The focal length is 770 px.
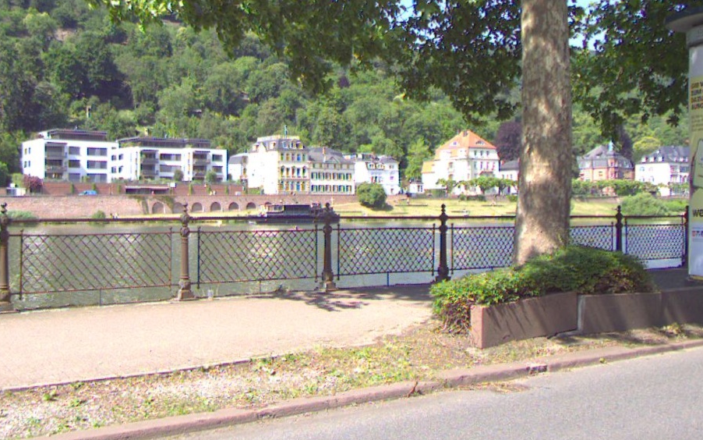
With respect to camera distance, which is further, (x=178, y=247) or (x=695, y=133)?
(x=695, y=133)

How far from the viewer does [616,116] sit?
1007 inches

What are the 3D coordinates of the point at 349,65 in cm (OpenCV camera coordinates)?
(-9, -357, 1856)

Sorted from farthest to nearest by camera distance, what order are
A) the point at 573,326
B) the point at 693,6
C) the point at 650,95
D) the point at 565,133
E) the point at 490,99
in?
the point at 650,95 > the point at 490,99 > the point at 693,6 > the point at 565,133 > the point at 573,326

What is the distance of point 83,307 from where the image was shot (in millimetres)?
9004

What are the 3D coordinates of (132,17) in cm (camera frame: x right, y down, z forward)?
(-247, -220, 833)

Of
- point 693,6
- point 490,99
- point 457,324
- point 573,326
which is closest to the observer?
point 457,324

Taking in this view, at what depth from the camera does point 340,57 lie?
57.6 feet

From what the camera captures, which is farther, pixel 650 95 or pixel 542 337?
pixel 650 95

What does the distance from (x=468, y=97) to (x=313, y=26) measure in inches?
158

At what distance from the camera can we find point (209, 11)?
1003cm

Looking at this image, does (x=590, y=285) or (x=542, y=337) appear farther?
(x=590, y=285)

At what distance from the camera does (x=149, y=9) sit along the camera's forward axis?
310 inches

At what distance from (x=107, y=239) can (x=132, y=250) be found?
341mm

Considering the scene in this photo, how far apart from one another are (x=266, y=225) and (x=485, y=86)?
24.5ft

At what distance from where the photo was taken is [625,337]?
8980 millimetres

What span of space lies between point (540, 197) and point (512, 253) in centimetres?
75

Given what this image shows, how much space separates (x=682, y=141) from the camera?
1295 centimetres

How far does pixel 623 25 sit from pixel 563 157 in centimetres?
1280

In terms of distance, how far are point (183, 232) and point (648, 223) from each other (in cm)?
1115

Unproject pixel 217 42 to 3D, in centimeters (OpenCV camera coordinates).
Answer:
(-180, -229, 1010)

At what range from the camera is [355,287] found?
1167 centimetres

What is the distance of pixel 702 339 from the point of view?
31.1 ft
